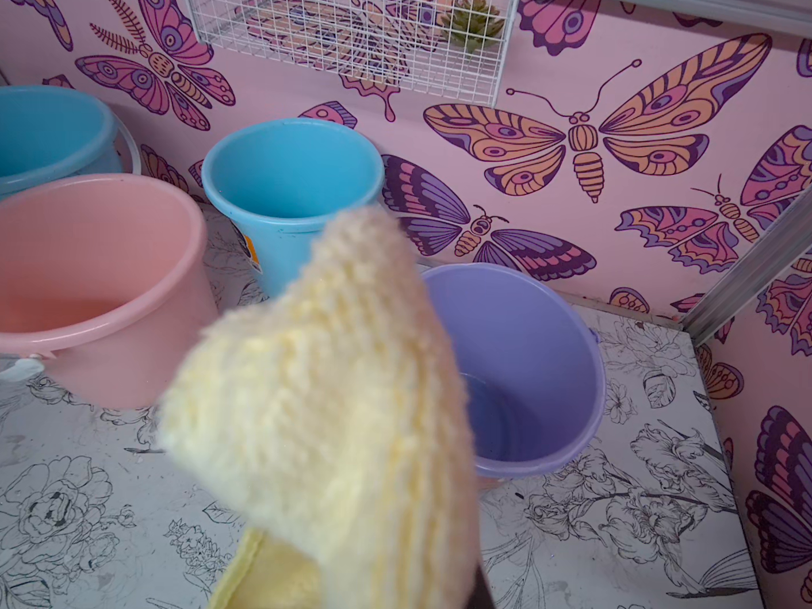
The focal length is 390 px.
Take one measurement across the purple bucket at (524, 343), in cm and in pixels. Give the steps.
Real size ≈ 19.9 cm
Opposite edges: (497, 265), (555, 470)
Apparent size = √((555 - 497)² + (470 - 265)²) = 213 px
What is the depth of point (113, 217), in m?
0.43
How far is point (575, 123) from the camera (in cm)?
49.0
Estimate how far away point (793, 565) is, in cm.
43.3
